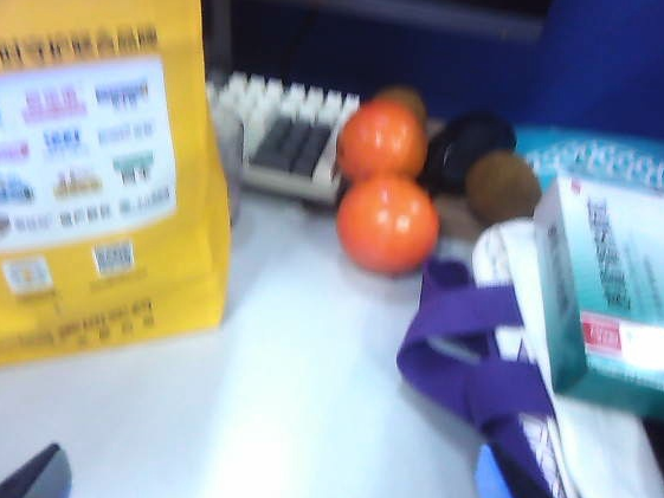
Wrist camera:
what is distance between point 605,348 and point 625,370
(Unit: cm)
~1.3 cm
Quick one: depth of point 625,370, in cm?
That's 26.4 cm.
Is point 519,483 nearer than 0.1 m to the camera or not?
yes
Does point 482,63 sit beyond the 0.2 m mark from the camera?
yes
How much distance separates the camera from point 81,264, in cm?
29.2 cm.
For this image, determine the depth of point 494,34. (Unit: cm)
It's 40.0 cm away.
